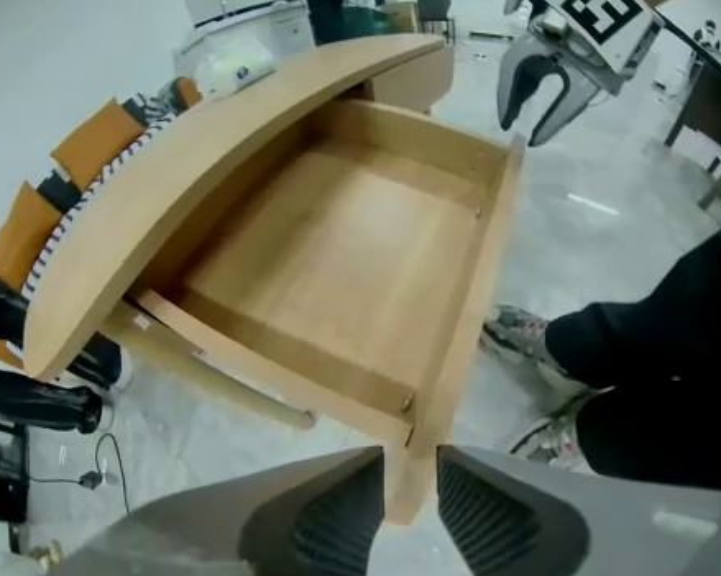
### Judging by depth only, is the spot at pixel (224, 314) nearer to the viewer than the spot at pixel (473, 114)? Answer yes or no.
Yes

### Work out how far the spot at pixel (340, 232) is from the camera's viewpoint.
About 25.9 cm.

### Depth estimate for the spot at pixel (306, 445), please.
That's 44.9 cm.

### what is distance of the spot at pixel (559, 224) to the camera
The camera is 60.5 cm from the spot at pixel (559, 224).

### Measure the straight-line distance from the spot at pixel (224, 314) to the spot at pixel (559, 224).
Around 84.6 cm.

